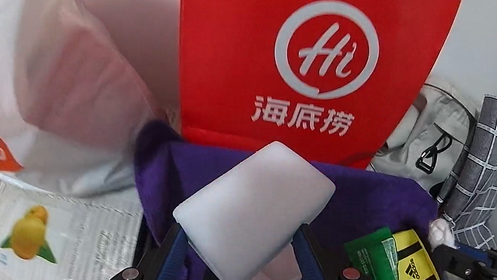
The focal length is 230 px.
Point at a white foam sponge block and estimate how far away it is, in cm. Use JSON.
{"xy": [240, 219], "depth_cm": 11.1}
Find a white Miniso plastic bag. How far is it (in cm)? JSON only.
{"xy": [53, 106], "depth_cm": 10.9}
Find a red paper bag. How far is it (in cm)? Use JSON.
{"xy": [316, 24], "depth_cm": 13.4}
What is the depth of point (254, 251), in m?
0.105
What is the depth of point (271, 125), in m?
0.212
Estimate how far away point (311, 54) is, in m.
0.154
